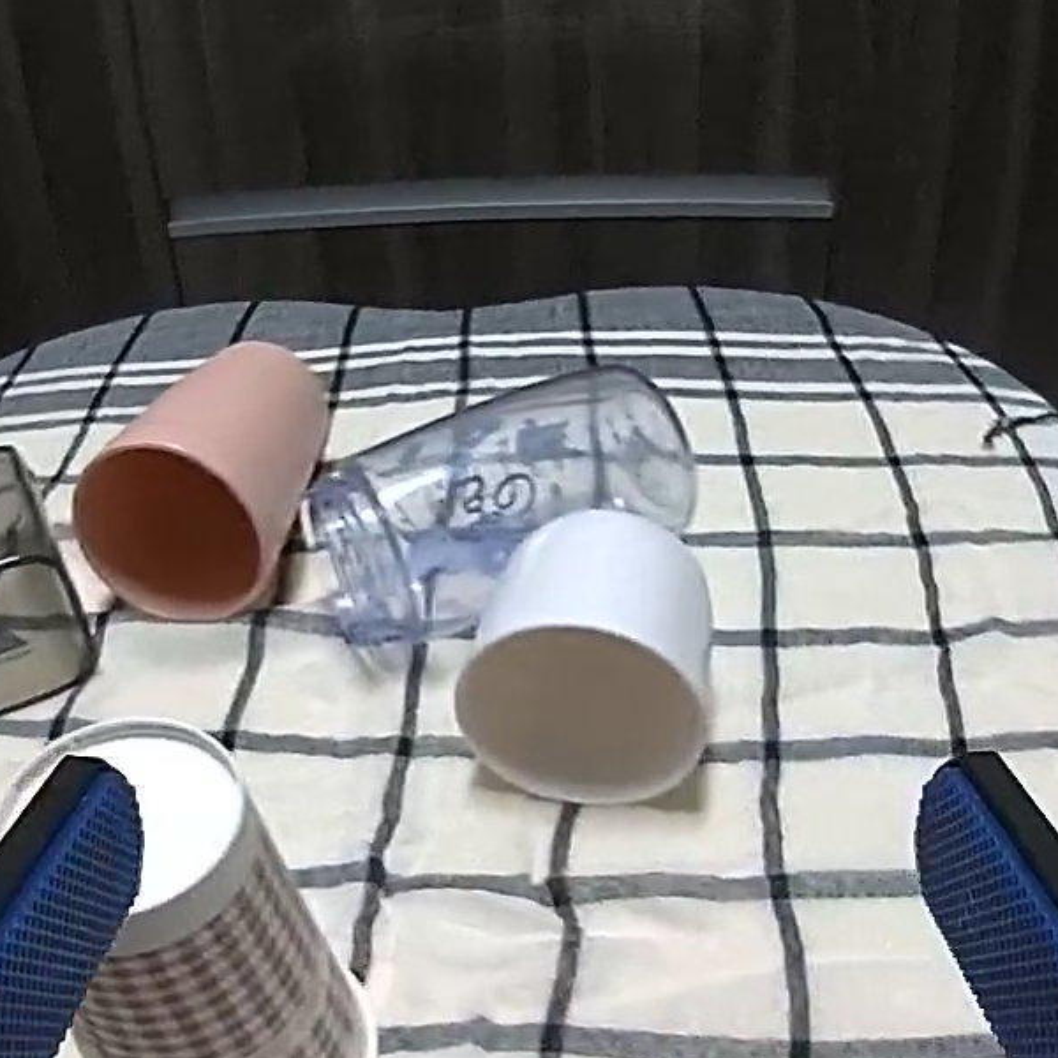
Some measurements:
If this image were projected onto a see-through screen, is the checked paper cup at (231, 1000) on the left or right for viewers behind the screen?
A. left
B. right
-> B. right
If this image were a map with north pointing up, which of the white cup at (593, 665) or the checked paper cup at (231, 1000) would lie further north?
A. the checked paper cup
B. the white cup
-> B. the white cup
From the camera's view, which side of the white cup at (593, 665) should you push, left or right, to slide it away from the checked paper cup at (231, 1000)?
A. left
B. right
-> A. left
